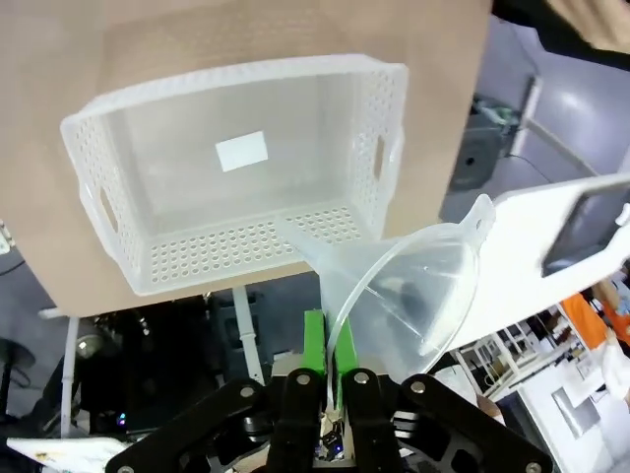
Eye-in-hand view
Let me know the depth of the point at (529, 289). Use centimetres.
Answer:
It's about 87.7 centimeters away.
how far between the point at (520, 265) and the point at (297, 59)
Use centimetres.
Answer:
Roughly 71.4 centimeters in a straight line.
camera to the point at (474, 130) distance pls
Use centimetres.
Answer:
102.9 centimeters.
Quick one: the point at (156, 90) or the point at (520, 265), which is farther out from the camera?
Answer:
Probably the point at (520, 265).
